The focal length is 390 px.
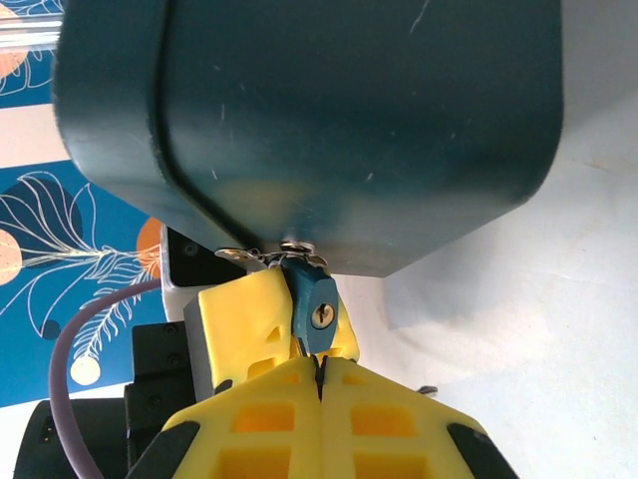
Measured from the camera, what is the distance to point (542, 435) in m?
0.151

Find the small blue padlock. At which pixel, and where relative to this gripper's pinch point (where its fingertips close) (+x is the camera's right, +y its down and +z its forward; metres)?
(316,311), offset (-0.002, -0.011, 0.029)

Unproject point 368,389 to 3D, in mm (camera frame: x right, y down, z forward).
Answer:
(10, 29, 75)

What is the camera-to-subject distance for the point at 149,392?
16.5cm

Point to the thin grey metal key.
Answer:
(428,390)

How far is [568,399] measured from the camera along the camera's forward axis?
0.443 ft

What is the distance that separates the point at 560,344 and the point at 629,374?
0.082ft

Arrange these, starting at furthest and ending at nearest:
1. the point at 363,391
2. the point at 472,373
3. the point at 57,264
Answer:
the point at 57,264 > the point at 472,373 > the point at 363,391

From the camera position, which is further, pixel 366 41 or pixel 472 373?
pixel 472 373

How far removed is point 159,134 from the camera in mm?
55

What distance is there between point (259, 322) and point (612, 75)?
0.392 feet

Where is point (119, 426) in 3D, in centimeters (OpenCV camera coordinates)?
(-10.7, 10.1, 20.9)

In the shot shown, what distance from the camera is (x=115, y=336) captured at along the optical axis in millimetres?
698

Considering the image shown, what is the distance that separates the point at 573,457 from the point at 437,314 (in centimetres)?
10.3

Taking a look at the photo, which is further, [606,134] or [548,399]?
[548,399]

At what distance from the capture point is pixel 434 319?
0.237 metres

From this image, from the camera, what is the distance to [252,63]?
0.176 ft

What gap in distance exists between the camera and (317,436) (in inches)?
2.40

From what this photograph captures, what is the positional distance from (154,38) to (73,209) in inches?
30.62
